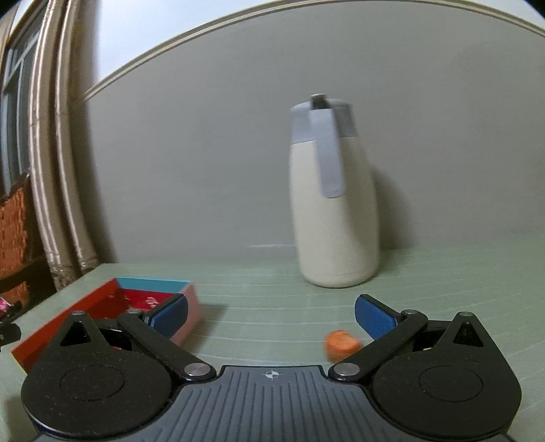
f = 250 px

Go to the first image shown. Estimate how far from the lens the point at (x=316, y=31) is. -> approximately 0.377 m
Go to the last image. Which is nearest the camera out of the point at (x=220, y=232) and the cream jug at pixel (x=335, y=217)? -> the cream jug at pixel (x=335, y=217)
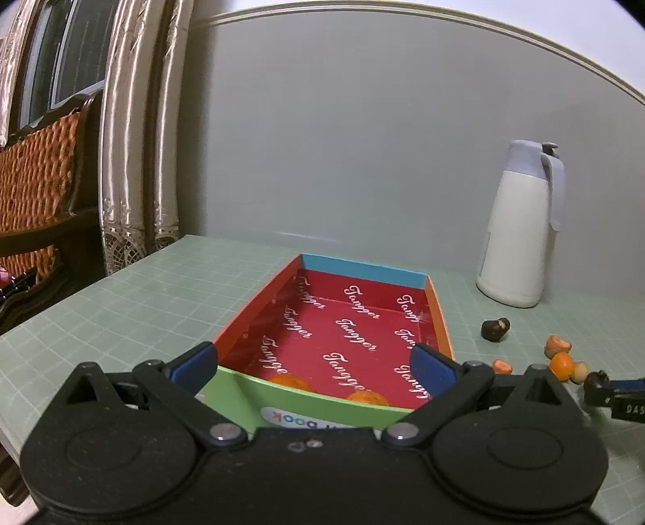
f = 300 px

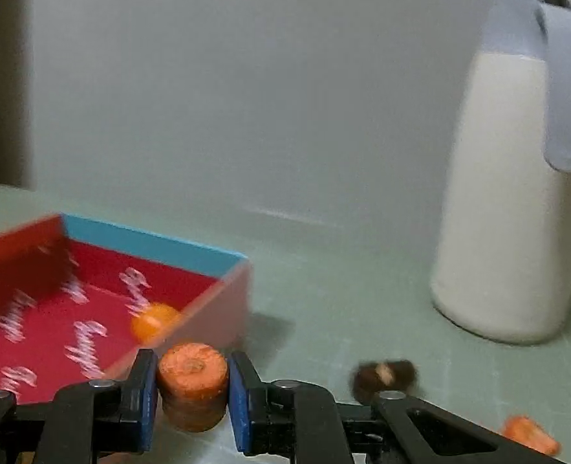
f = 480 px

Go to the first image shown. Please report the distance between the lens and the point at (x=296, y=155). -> approximately 0.334 m
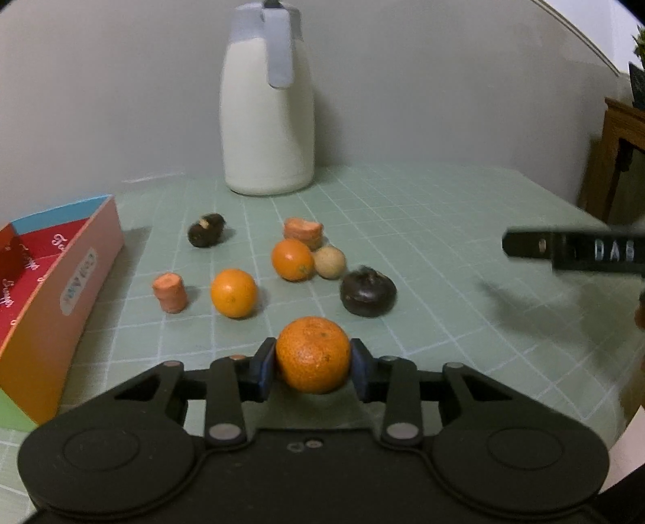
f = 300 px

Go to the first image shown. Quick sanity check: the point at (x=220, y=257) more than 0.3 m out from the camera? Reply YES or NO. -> YES
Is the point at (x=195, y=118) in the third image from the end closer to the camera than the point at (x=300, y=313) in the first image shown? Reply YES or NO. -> NO
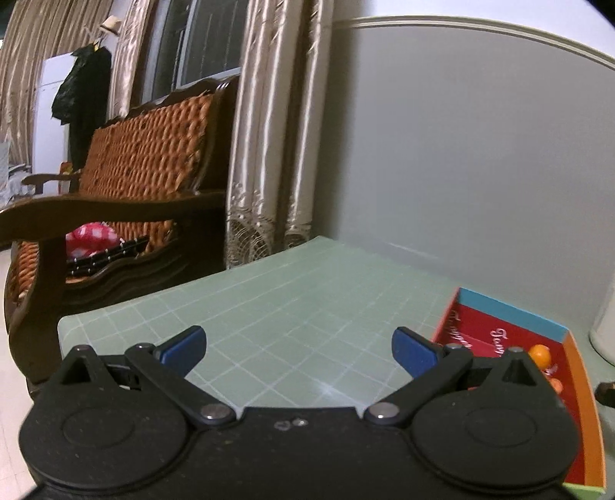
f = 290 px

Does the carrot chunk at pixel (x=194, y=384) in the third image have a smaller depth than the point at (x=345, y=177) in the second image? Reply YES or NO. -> YES
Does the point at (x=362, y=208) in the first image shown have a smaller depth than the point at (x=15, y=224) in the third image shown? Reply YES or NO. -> YES
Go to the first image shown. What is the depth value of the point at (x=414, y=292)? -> approximately 0.301 m
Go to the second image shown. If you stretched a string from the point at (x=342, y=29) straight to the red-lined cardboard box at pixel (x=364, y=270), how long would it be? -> approximately 0.508 m
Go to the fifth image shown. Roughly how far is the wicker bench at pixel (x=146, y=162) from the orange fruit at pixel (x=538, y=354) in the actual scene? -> approximately 1.088 m
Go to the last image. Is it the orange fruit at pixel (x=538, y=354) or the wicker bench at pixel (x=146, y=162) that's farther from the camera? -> the wicker bench
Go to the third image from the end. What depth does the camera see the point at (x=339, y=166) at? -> approximately 0.522 m
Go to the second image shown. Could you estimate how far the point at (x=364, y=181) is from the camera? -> approximately 0.564 m
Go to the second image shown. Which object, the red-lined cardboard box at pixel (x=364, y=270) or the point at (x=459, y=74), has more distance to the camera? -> the point at (x=459, y=74)
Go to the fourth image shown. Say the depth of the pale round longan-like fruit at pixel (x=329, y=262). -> approximately 0.224 m
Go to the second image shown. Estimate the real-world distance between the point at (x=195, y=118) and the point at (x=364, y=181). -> approximately 0.422 m
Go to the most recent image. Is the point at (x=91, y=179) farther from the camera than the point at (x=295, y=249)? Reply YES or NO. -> YES
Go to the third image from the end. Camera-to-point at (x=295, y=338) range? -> approximately 0.335 m
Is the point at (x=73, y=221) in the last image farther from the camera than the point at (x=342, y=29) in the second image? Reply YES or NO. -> NO
